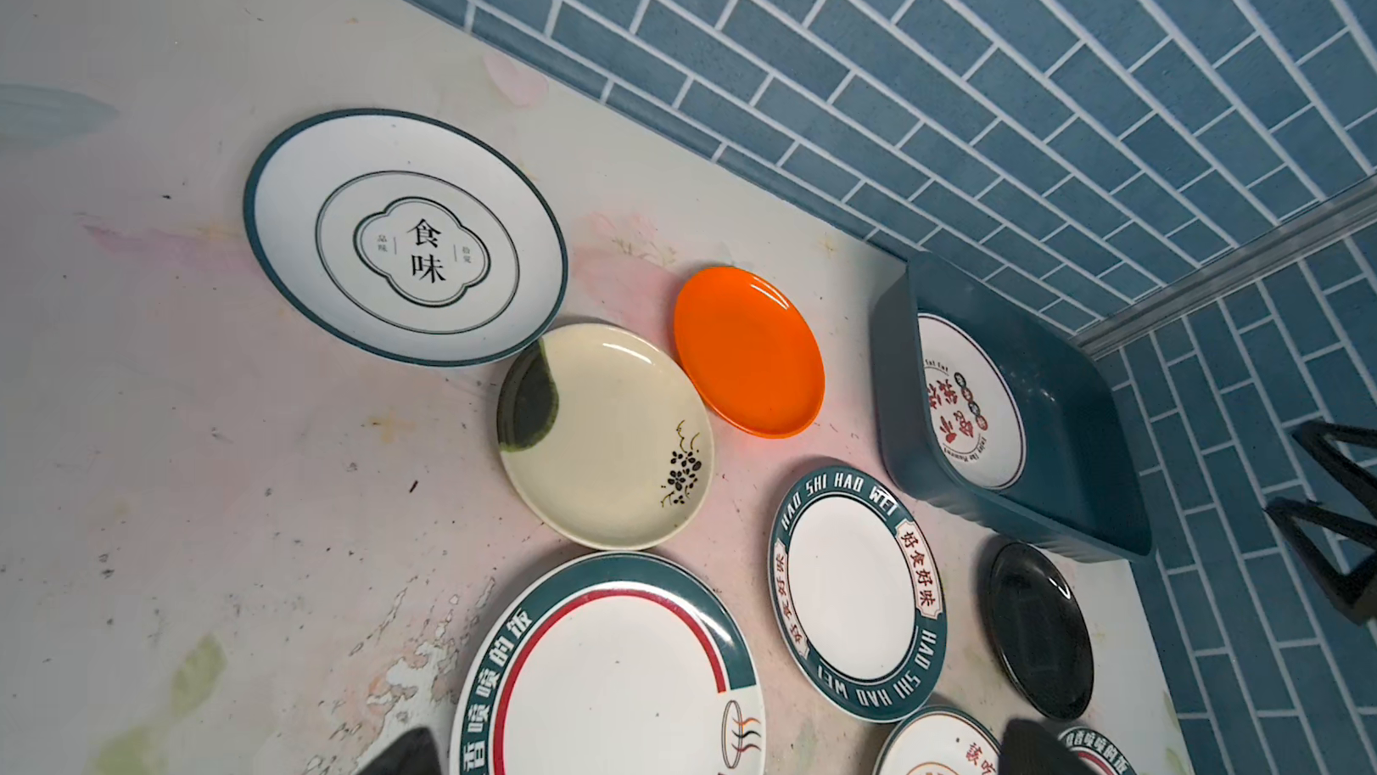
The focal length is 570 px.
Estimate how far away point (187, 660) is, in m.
0.249
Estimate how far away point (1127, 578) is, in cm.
70.6
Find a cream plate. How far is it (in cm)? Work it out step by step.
Position in the image: (600, 411)
Edges: (521, 353), (688, 520)
Apparent size = √((688 − 521)² + (520 − 353)²) = 236 px
Real size ≈ 15.1 cm
Distance = focal length × real size ÷ apparent size = 570 × 15.1 ÷ 236 = 36.5 cm
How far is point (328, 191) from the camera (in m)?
0.354
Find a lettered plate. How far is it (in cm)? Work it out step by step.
Position in the image: (612, 733)
Edges: (456, 716), (763, 716)
Apparent size = 763 − 456 = 307 px
Real size ≈ 18.3 cm
Distance = focal length × real size ÷ apparent size = 570 × 18.3 ÷ 307 = 34.0 cm
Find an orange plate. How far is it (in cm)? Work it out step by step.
Position in the image: (747, 347)
Edges: (699, 273), (799, 431)
Apparent size = √((799 − 699)² + (431 − 273)²) = 187 px
Real size ≈ 15.1 cm
Distance = focal length × real size ÷ apparent size = 570 × 15.1 ÷ 187 = 46.0 cm
